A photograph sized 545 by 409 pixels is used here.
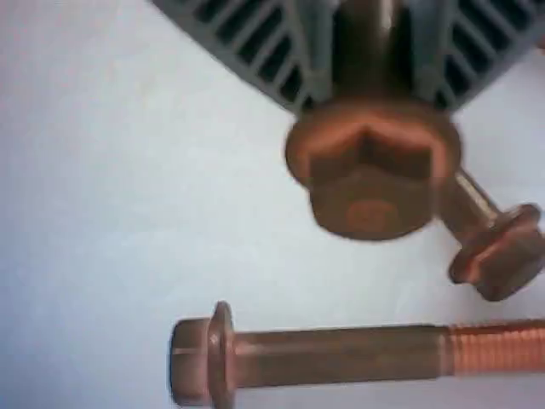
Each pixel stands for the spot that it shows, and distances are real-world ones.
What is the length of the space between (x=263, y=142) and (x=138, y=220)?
0.238 ft

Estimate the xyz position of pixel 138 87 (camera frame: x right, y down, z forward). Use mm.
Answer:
(-59, -52, 171)

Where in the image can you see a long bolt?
(341, 354)

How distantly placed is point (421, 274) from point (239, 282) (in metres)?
0.094

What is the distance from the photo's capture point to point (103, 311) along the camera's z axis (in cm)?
20.6

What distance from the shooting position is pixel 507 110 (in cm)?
17.3

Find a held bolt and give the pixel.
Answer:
(370, 183)

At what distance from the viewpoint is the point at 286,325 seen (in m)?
0.208

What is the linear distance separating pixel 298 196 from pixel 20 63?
13.7 centimetres

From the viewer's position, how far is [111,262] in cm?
19.7

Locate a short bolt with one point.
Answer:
(494, 251)

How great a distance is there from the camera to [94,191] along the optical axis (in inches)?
7.31

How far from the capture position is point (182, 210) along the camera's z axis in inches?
7.42

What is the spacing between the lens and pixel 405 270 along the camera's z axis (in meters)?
0.198

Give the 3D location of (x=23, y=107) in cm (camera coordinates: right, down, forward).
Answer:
(-11.2, -4.4, 17.4)

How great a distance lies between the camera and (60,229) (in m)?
0.192

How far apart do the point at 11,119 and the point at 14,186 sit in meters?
0.032
